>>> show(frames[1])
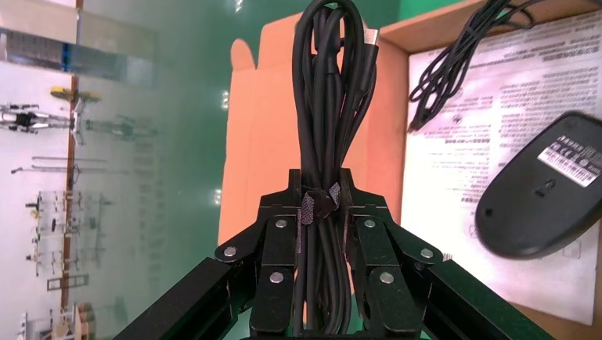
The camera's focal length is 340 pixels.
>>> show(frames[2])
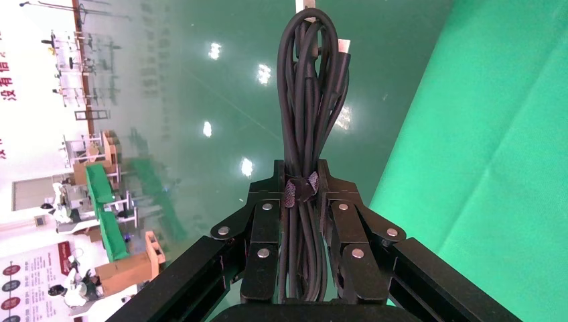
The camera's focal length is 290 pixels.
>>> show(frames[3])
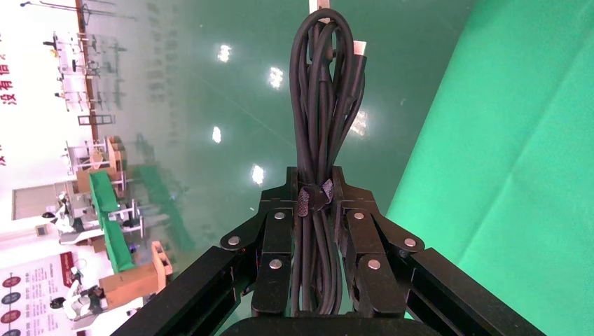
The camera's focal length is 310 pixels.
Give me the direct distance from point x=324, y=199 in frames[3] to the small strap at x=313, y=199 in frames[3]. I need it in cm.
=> 0.6 cm
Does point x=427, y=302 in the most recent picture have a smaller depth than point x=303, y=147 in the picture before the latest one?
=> yes
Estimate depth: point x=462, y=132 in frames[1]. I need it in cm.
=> 29.1 cm
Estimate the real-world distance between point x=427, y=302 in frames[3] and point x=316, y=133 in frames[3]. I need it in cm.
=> 8.7 cm
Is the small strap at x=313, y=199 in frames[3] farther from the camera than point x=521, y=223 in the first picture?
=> no
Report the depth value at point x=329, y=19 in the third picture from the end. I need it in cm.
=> 14.1 cm
